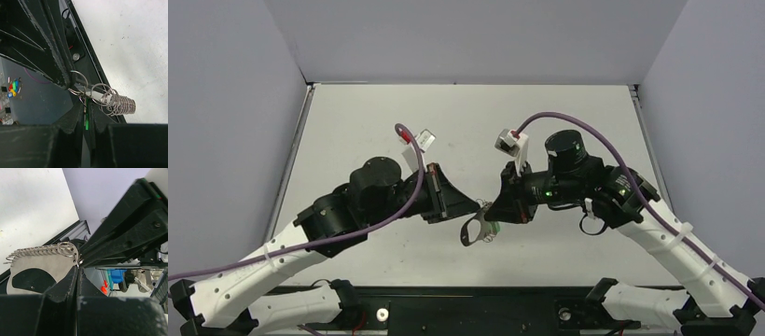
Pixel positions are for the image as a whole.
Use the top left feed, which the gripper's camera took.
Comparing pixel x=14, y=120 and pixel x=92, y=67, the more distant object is pixel x=14, y=120.
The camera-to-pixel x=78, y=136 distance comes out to 0.067 meters.
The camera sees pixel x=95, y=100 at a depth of 0.130 meters.
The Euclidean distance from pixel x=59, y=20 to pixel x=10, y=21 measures 0.042 meters.
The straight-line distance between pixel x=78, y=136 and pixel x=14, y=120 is 0.734 meters.
